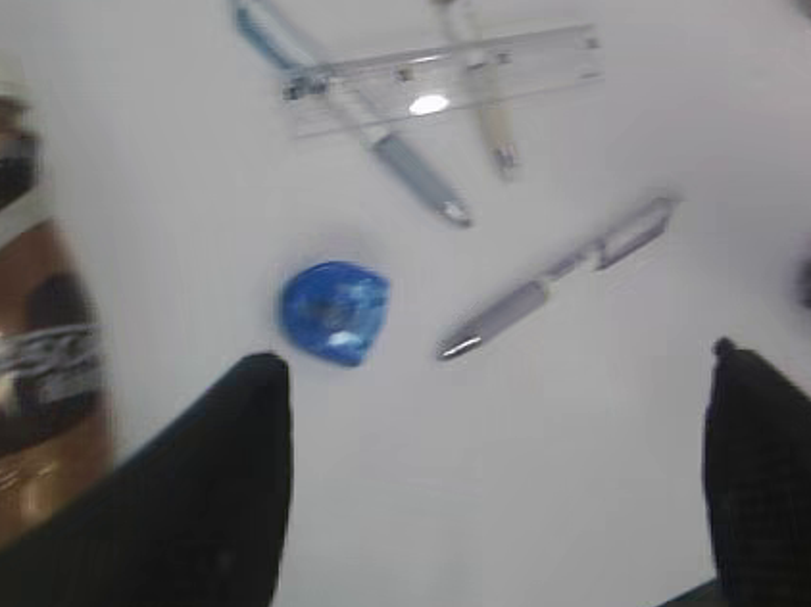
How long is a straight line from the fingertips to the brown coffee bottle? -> 215 millimetres
